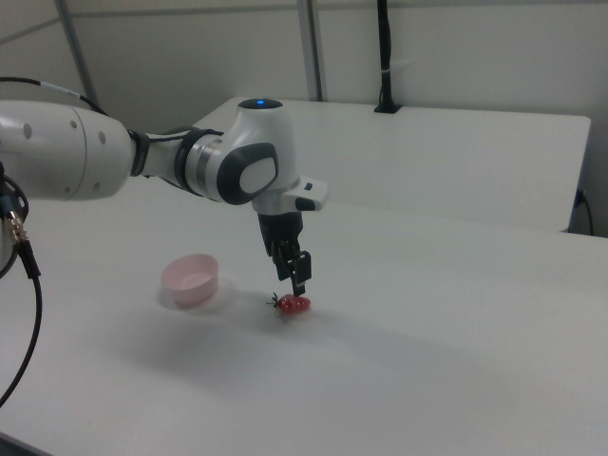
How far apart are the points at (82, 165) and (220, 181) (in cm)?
22.4
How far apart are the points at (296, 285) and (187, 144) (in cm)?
31.9
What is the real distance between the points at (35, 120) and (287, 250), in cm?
48.2
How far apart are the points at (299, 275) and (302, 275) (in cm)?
1.5
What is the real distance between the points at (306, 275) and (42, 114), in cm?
51.8
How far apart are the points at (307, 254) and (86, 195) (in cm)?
40.4
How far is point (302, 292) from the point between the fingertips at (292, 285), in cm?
4.3
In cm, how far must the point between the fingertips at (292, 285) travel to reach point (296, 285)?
4.7
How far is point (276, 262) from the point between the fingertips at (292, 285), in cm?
5.1
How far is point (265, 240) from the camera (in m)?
1.064
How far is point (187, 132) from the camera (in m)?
0.891
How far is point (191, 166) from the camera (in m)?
0.848
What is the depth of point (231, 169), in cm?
81.6
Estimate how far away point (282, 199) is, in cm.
92.1
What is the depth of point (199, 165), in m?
0.837
